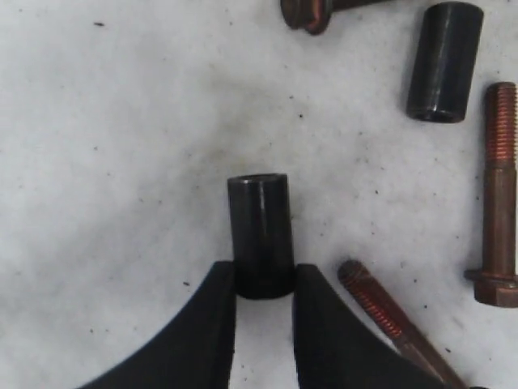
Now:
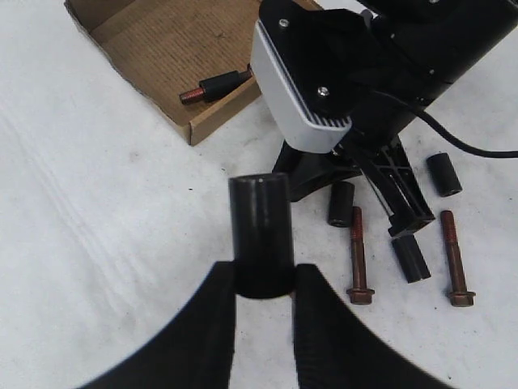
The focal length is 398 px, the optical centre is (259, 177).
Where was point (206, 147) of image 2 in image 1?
out of view
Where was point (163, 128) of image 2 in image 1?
out of view
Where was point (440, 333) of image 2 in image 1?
out of view
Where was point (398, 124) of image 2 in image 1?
moved
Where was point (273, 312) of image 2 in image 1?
hidden
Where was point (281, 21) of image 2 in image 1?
out of view
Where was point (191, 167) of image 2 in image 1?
out of view
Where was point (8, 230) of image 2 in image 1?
out of view
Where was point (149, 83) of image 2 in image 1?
out of view
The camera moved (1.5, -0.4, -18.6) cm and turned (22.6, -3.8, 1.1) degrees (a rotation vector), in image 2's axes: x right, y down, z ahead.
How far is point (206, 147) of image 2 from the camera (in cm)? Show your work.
Same point in image 1: out of view, so can't triangulate
Depth by eye: about 32.7 cm
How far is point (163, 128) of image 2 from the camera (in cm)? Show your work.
Same point in image 1: out of view, so can't triangulate
Depth by eye: about 32.9 cm
